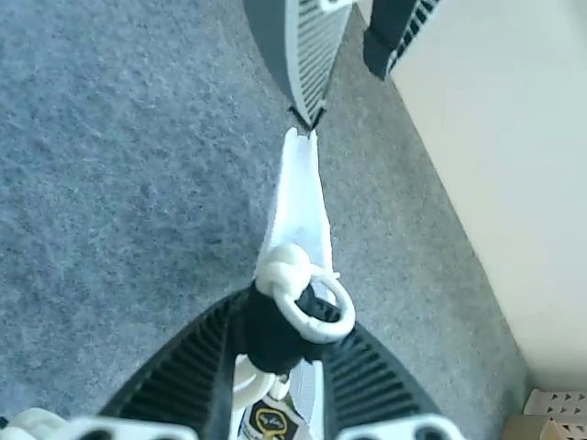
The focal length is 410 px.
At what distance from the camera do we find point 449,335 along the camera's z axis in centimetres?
48.4

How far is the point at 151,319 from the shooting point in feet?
0.897

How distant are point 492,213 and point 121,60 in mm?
461

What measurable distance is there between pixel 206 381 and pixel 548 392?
2.058 ft

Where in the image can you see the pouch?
[299, 201]

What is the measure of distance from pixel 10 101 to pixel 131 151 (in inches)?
2.96

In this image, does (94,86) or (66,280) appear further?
(94,86)

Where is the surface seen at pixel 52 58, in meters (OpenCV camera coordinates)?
(-0.169, -0.109, 0.278)

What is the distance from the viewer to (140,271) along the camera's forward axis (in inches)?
10.91

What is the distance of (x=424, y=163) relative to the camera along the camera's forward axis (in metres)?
0.547

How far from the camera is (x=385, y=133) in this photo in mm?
508

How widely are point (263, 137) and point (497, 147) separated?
304mm

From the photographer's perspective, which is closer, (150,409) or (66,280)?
(150,409)

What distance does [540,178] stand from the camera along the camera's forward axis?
49.1 cm

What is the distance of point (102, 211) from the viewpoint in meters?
0.272

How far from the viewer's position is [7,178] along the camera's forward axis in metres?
0.243

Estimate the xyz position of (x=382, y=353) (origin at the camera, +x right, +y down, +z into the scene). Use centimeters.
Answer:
(1.8, 3.1, 9.6)

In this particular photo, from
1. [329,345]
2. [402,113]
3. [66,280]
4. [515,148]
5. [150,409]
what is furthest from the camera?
[402,113]
